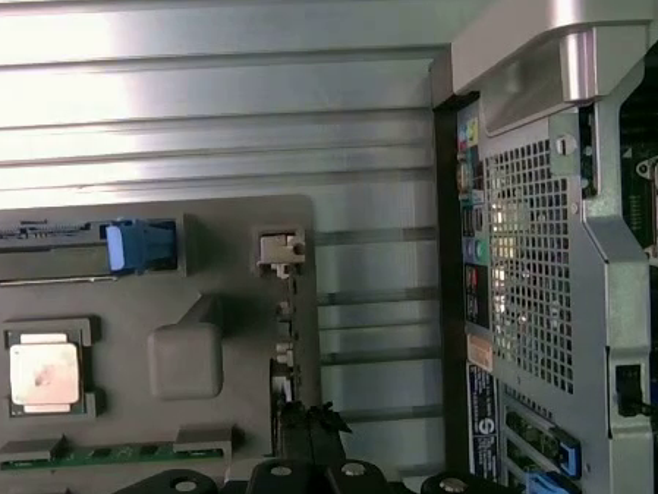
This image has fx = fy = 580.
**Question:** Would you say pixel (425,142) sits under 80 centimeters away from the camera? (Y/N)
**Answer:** Y.

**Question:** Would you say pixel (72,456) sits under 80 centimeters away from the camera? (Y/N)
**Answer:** Y.

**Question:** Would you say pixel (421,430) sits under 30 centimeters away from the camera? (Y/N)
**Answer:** N.

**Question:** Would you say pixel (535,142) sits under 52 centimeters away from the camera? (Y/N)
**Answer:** Y.

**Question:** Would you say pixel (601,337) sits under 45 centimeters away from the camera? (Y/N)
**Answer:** Y.

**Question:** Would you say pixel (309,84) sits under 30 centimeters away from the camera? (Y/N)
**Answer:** N.

